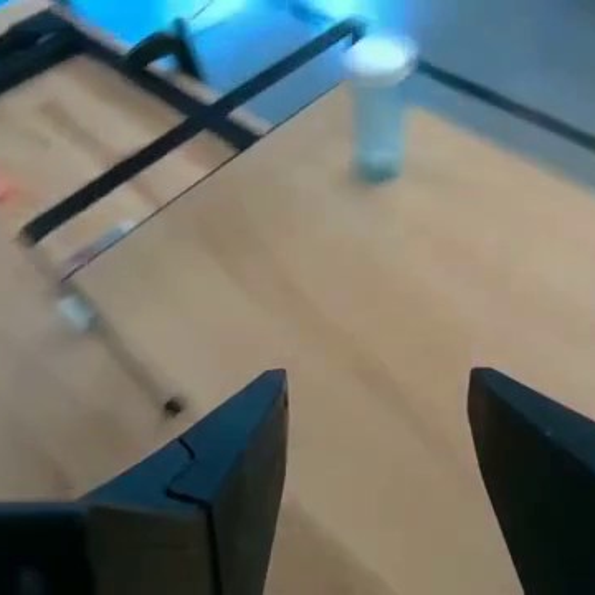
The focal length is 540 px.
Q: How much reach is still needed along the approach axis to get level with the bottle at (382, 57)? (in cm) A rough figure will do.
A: Approx. 14 cm.
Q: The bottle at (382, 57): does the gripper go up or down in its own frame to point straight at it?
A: Up.
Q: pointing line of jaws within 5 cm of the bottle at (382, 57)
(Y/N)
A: N.
